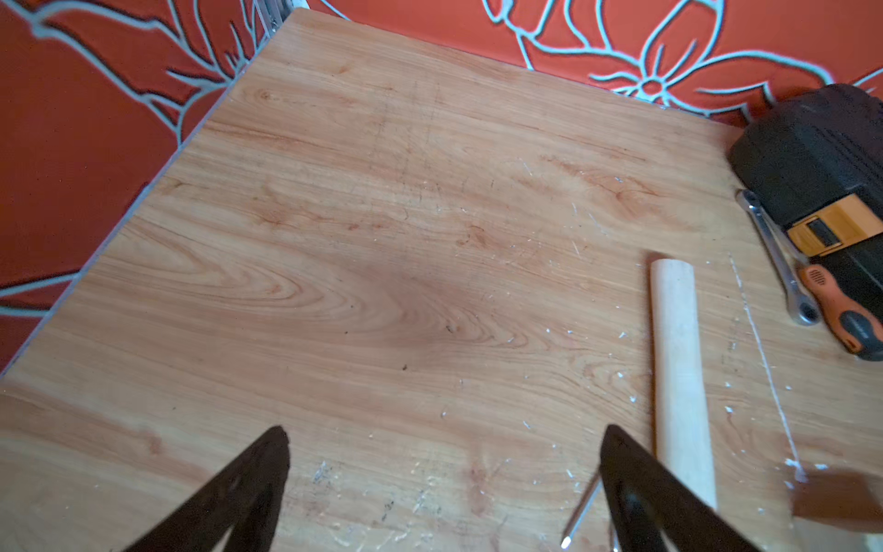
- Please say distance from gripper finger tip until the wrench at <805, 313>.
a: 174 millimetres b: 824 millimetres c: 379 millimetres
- c: 379 millimetres
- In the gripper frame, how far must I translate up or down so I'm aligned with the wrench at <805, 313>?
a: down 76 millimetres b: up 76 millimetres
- a: down 76 millimetres
